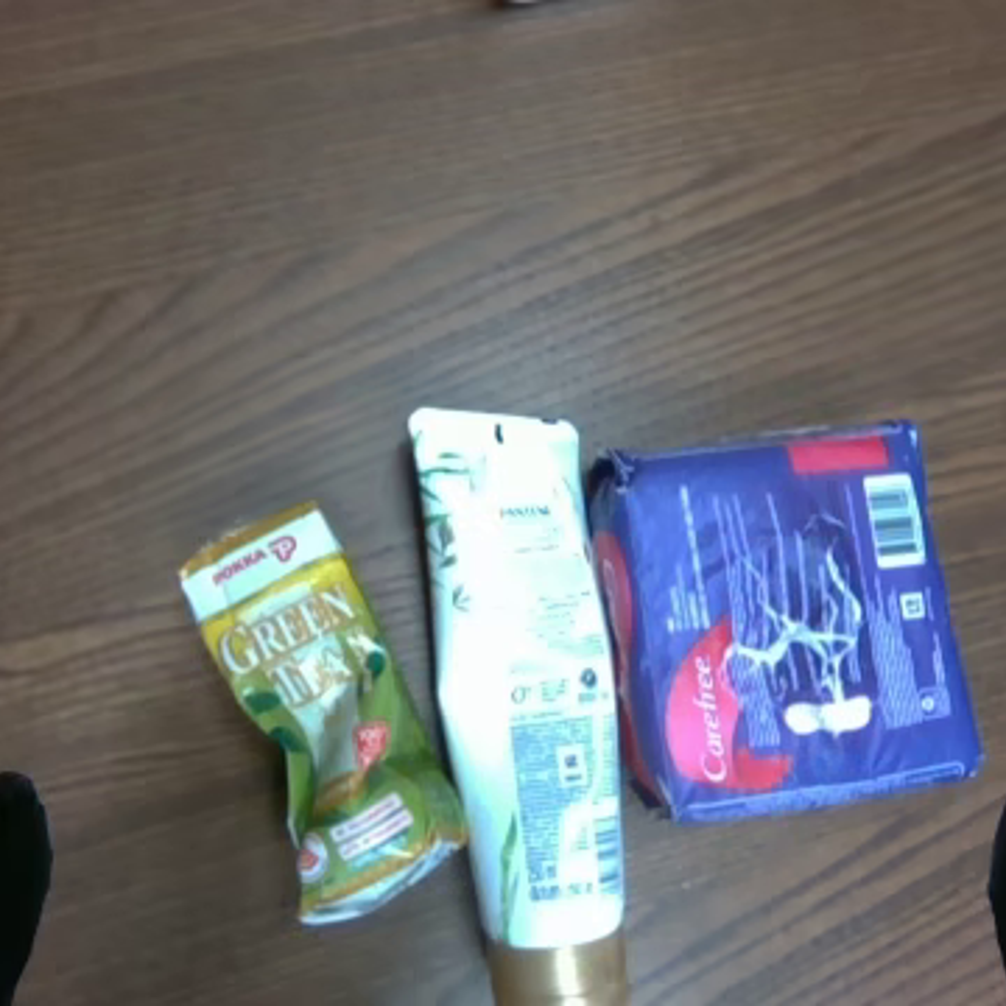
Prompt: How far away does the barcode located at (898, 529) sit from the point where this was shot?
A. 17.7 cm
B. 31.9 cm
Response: B. 31.9 cm

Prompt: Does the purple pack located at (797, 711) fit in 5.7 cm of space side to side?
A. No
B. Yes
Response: A. No

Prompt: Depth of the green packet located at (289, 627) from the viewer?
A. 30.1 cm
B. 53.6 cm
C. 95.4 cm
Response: A. 30.1 cm

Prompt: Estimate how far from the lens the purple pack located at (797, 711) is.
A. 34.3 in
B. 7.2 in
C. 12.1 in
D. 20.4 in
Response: C. 12.1 in

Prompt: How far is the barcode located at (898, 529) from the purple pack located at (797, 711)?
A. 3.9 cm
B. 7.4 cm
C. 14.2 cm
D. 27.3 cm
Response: B. 7.4 cm

